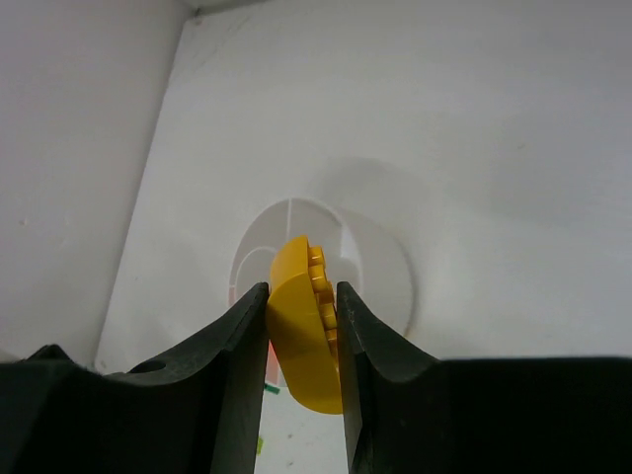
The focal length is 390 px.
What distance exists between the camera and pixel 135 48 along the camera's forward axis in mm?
679

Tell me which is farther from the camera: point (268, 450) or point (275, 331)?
point (268, 450)

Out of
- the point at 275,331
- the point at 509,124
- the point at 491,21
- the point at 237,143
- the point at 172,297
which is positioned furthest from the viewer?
the point at 172,297

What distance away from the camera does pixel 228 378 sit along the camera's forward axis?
0.073m

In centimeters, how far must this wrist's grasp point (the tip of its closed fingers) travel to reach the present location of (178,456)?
9.5

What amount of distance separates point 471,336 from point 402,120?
7.90 inches

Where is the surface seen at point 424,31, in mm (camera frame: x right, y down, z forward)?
(99, -195, 362)

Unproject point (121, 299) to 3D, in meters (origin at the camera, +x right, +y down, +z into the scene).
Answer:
(-0.369, 0.113, 0.730)

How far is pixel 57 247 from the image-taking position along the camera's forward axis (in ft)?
2.254

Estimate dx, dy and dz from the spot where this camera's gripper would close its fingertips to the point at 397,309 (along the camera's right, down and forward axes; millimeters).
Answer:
(70, 38, 170)

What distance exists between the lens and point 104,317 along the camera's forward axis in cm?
78.0

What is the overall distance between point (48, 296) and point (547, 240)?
30.91 inches

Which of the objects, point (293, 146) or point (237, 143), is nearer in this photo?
point (293, 146)

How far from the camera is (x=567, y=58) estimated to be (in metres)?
0.277

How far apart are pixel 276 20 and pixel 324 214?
0.361 m

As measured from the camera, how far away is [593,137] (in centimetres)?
26.0

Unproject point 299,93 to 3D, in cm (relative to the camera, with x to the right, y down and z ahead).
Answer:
(-2.2, -17.6, 46.8)

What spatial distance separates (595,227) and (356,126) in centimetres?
23.2

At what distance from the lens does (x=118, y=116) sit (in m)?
0.693

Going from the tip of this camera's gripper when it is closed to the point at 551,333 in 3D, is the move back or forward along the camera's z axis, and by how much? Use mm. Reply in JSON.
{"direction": "forward", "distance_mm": 112}

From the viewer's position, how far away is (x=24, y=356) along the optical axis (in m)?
0.702

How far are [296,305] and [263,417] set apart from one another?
35.9 cm

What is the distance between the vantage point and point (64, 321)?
0.731 m

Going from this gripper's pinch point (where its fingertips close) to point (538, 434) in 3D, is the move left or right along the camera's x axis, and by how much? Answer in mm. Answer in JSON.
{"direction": "right", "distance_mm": 23}

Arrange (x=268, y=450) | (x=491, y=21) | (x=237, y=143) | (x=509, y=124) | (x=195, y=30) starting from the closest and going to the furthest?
(x=509, y=124) < (x=491, y=21) < (x=268, y=450) < (x=237, y=143) < (x=195, y=30)

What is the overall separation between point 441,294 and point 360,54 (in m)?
0.264

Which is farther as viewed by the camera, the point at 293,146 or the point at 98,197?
the point at 98,197
